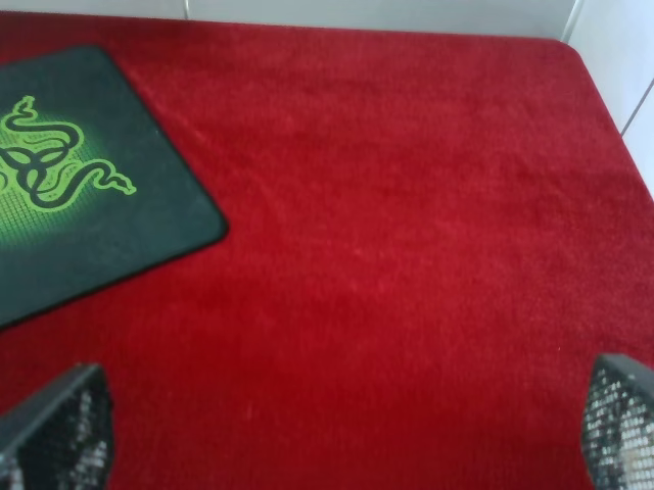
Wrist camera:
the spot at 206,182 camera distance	496 mm.
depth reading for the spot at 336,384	394 mm.
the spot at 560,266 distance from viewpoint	468 mm.
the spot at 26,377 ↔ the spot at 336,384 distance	190 mm.
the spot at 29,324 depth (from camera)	406 mm.
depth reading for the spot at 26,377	383 mm.
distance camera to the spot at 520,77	618 mm.
